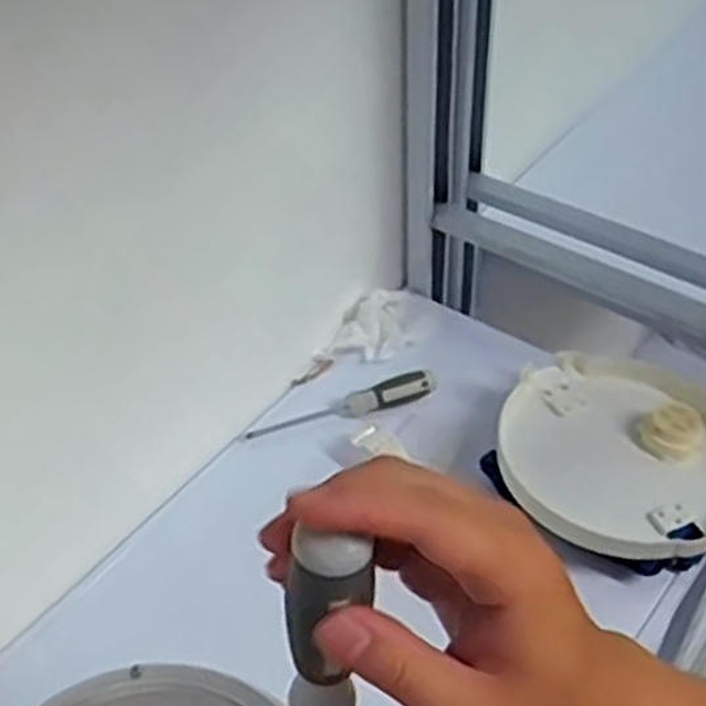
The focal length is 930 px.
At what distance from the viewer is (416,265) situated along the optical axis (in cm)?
103.6

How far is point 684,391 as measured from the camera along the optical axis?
86.7 cm

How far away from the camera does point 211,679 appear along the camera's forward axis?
0.499 m

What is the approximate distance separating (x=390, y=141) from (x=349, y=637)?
2.316ft

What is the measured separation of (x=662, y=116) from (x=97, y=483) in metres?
0.651

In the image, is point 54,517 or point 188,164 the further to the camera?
point 188,164

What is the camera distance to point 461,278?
1056mm

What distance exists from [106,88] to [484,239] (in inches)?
15.87

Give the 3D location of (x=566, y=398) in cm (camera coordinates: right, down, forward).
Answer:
(20.0, 4.3, 87.0)

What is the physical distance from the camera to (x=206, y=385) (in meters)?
0.915

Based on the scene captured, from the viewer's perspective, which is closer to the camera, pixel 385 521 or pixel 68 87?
pixel 385 521

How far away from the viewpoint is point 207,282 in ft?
2.995

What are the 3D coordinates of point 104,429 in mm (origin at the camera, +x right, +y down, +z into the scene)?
(-226, 70, 836)

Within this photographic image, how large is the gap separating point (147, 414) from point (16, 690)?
0.272m

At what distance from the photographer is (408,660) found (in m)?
0.302

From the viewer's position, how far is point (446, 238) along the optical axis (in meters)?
1.005

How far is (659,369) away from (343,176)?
36.2 cm

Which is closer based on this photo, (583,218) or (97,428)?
(97,428)

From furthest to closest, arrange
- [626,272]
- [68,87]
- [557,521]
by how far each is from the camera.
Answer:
[626,272] → [68,87] → [557,521]

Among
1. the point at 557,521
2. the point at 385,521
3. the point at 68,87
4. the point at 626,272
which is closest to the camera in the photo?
the point at 385,521

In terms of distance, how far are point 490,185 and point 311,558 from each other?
2.573ft

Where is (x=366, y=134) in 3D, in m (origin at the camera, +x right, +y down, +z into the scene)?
(0.013, -0.214, 0.926)

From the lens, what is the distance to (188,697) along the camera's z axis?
1.621ft
